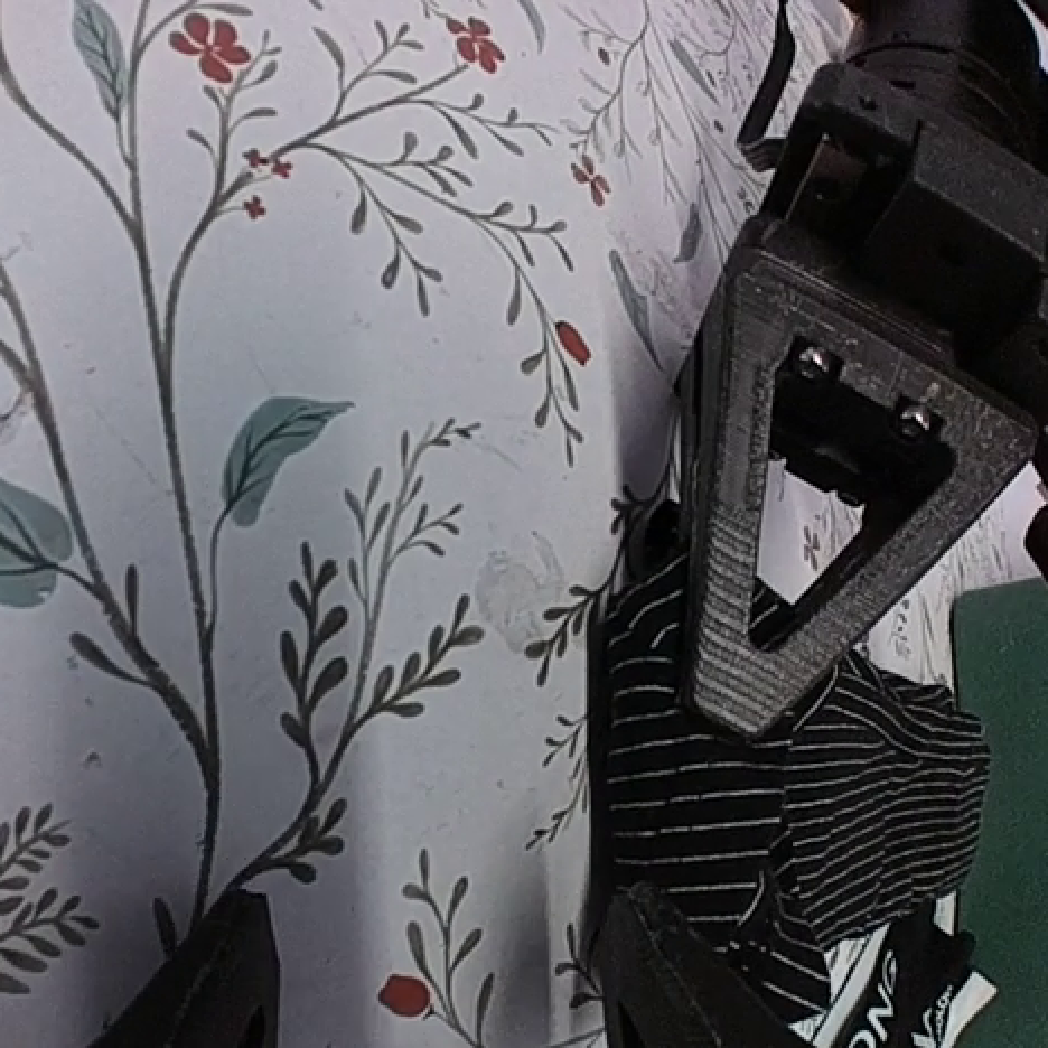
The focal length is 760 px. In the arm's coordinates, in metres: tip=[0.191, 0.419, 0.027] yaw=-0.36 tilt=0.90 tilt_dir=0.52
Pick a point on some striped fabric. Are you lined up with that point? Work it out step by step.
Striped fabric: pixel (731, 838)
Spot straight below the gripper: (363, 895)
Offset right in the picture ≈ 0.054 m
Offset up in the picture ≈ 0.003 m
Picture right, in the arm's axes = (cos(yaw), sin(yaw)) = (cos(-0.36), sin(-0.36)) = (0.936, -0.352)
Picture up, in the arm's axes = (-sin(yaw), cos(yaw)) = (0.352, 0.936)
Move = offset right · picture right + offset up · picture up = 0.054 · (0.936, -0.352) + 0.003 · (0.352, 0.936) = (0.052, -0.016) m
Target = tip + move = (0.191, 0.419) + (0.052, -0.016) = (0.243, 0.403) m
Distance to move = √(0.052² + (-0.016)²) = 0.054 m
Lined up (within 0.02 m)? 0.054 ≥ 0.02, so no
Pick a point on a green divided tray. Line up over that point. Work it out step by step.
Green divided tray: pixel (1040, 883)
Spot straight below the gripper: (363, 895)
Offset right in the picture ≈ 0.361 m
Offset up in the picture ≈ -0.092 m
Picture right, in the arm's axes = (cos(yaw), sin(yaw)) = (cos(-0.36), sin(-0.36)) = (0.936, -0.352)
Picture up, in the arm's axes = (-sin(yaw), cos(yaw)) = (0.352, 0.936)
Move = offset right · picture right + offset up · picture up = 0.361 · (0.936, -0.352) + (-0.092) · (0.352, 0.936) = (0.306, -0.213) m
Target = tip + move = (0.191, 0.419) + (0.306, -0.213) = (0.497, 0.206) m
Distance to move = √(0.306² + (-0.213)²) = 0.373 m
Lined up to begin with (within 0.02 m)? 0.373 ≥ 0.02, so no
